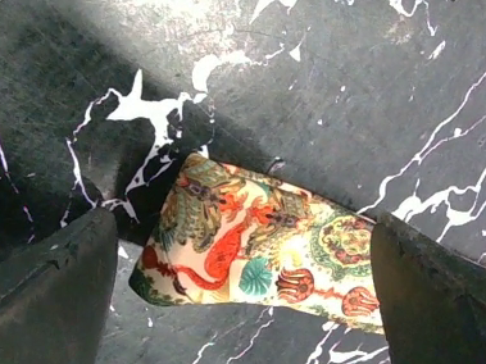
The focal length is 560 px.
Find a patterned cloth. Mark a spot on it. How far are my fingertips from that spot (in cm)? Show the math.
Where the fingertips would meet: at (241, 222), depth ≈ 14.9 cm
Patterned cloth: at (258, 244), depth ≈ 15.6 cm
Ahead = object depth − fingertip depth = 15.6 − 14.9 = 0.7 cm
Right of the fingertips ≈ 0.5 cm
Down from the fingertips ≈ 0.7 cm
Distance = √(ahead² + right² + down²) = √(0.7² + 0.5² + 0.7²) = 1.1 cm
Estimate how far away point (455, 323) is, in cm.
8.7
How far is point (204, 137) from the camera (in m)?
0.155
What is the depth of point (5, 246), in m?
0.140
